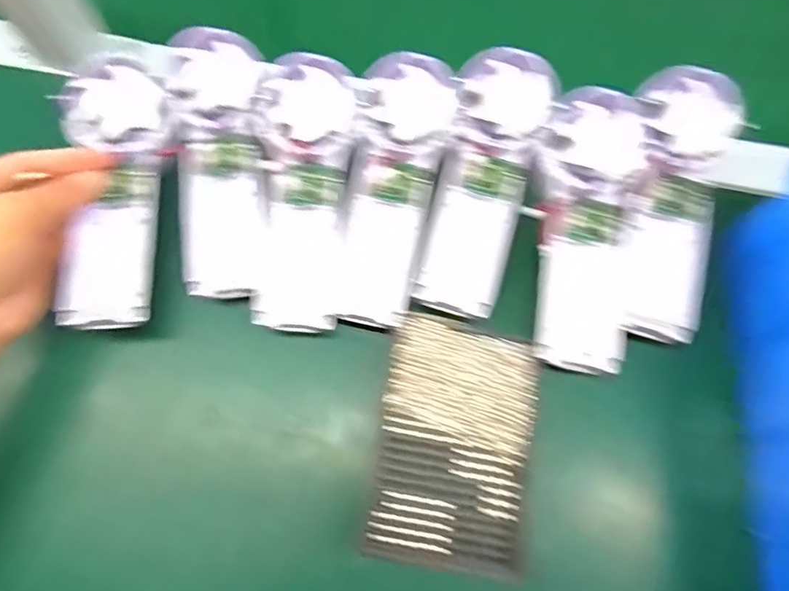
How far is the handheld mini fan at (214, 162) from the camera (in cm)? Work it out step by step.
Edge pixels: (214, 29), (214, 299)
Actual size ≈ 17.5 cm
Size in pixels = 299 - 29 = 270 px
Focal length ≈ 550 px
Distance from the camera = focal length · actual size / size in pixels = 550 · 17.5 / 270 = 35.6 cm
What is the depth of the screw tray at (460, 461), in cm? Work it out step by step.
Edge pixels: (472, 328), (438, 568)
Actual size ≈ 14.0 cm
Size in pixels = √((472 - 438)² + (568 - 328)²) = 242 px
Distance from the camera = focal length · actual size / size in pixels = 550 · 14.0 / 242 = 31.8 cm
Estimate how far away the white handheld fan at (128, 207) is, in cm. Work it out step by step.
Edge pixels: (116, 53), (111, 329)
Actual size ≈ 17.3 cm
Size in pixels = √((116 - 111)² + (329 - 53)²) = 276 px
Distance from the camera = focal length · actual size / size in pixels = 550 · 17.3 / 276 = 34.5 cm
